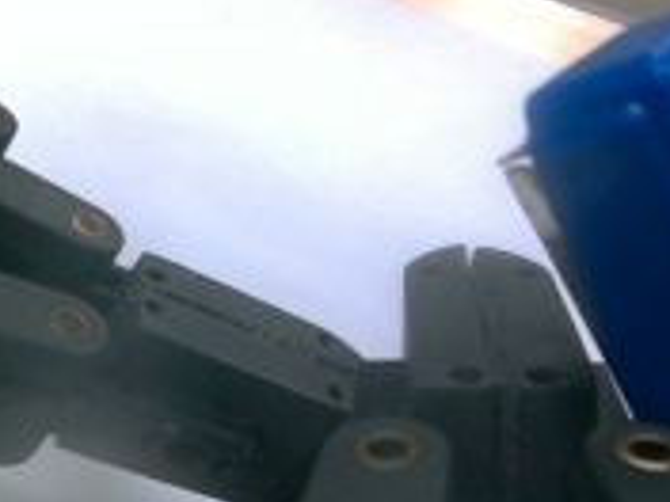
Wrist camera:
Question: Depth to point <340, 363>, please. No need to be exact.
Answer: Approximately 0.12m.

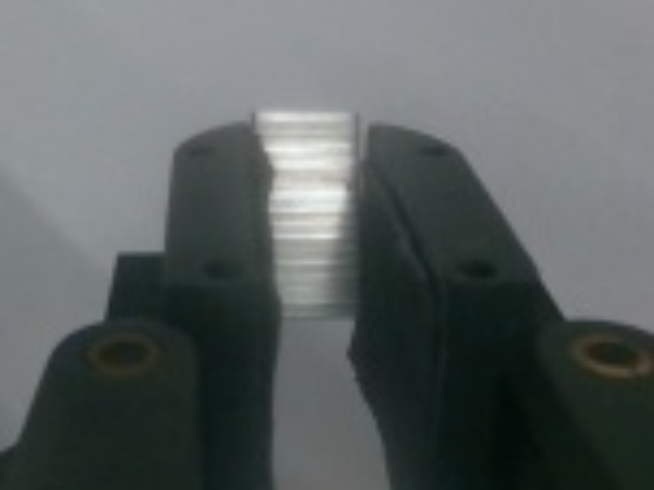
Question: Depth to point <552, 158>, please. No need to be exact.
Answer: Approximately 0.15m.

